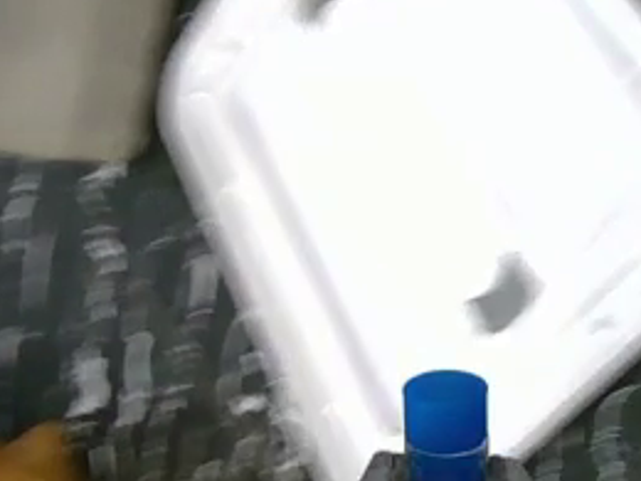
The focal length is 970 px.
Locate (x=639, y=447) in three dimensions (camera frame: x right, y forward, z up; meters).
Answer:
(0.107, 0.308, -0.069)

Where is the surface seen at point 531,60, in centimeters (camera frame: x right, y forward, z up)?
(7.9, 36.3, 6.7)

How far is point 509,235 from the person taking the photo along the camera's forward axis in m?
0.361

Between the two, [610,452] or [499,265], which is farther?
[499,265]

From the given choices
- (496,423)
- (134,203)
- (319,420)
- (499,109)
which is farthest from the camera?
(134,203)

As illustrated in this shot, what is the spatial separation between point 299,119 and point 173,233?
0.397 ft

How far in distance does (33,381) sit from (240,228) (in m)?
0.254

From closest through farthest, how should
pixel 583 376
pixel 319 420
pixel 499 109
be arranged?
1. pixel 583 376
2. pixel 499 109
3. pixel 319 420

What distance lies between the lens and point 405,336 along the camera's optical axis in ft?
1.292

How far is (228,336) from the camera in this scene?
1.638 ft

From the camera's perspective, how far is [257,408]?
18.62 inches

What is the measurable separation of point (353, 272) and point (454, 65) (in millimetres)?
97

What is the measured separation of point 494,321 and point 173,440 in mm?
231

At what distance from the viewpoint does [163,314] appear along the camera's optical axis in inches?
21.56

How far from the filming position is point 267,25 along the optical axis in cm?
49.4

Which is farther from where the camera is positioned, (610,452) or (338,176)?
(338,176)

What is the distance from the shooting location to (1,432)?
68.8 centimetres

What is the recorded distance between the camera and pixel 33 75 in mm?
528

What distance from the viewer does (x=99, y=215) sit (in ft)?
2.030

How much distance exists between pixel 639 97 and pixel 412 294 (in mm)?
125

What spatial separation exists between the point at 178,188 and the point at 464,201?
217 mm

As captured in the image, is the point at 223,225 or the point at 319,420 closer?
the point at 319,420

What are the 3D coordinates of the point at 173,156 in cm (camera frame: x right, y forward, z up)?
(-7.9, 56.2, 4.5)
